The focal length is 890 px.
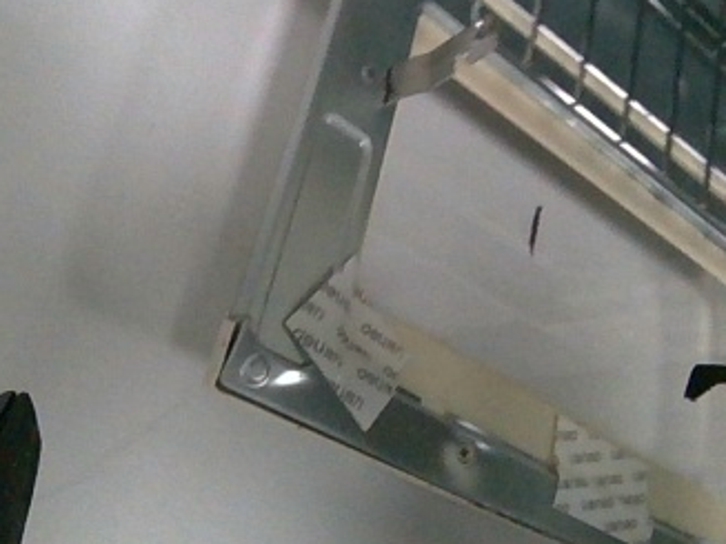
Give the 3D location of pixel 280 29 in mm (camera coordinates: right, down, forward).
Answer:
(-27, -81, 289)

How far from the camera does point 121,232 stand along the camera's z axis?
0.774 feet

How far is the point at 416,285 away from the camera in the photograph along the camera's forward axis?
0.993ft

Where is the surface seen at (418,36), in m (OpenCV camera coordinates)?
(0.016, -0.067, 0.249)

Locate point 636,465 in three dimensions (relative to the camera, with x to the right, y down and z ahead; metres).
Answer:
(0.080, 0.057, 0.272)

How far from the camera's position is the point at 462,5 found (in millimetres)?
260

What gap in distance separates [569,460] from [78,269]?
0.14 m

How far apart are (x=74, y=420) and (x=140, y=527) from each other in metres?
0.03

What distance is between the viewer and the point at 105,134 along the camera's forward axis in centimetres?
24.1

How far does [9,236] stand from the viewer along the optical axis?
21.5 centimetres

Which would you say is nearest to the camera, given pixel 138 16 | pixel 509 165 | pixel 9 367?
pixel 9 367

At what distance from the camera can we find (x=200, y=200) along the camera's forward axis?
0.835 feet

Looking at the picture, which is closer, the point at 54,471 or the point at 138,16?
the point at 54,471

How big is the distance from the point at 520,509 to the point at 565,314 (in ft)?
0.42

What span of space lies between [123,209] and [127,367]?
1.70 inches

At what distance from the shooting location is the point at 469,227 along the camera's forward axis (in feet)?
1.07

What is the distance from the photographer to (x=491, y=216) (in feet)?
1.09

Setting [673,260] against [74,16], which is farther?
[673,260]

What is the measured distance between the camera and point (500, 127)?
0.35 meters

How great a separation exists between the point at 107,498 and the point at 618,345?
0.731ft

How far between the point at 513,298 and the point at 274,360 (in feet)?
0.52

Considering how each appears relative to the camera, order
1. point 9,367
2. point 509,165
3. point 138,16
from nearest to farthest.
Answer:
point 9,367 → point 138,16 → point 509,165

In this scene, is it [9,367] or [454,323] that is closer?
[9,367]
